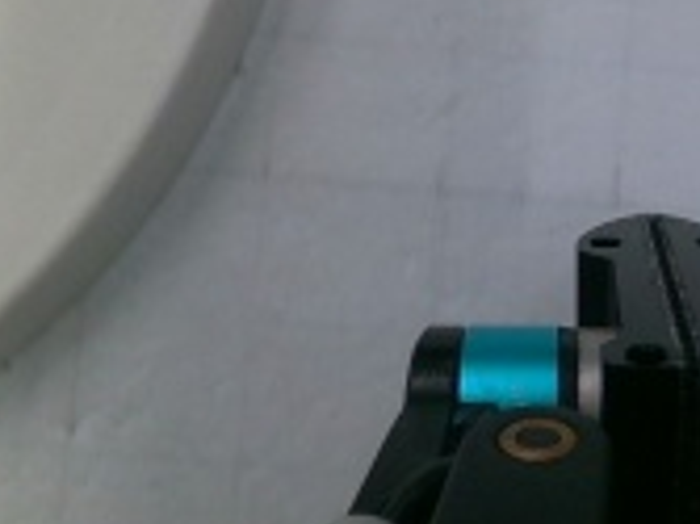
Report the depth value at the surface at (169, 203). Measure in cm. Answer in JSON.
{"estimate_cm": 13}
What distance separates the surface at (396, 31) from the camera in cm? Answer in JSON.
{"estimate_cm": 13}
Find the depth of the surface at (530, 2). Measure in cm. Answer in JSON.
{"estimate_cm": 12}
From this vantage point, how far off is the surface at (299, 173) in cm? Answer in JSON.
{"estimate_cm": 13}
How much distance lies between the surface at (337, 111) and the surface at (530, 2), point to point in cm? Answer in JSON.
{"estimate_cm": 3}
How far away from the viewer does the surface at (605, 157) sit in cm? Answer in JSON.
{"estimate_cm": 12}
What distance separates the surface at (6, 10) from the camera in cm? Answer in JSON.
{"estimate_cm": 13}
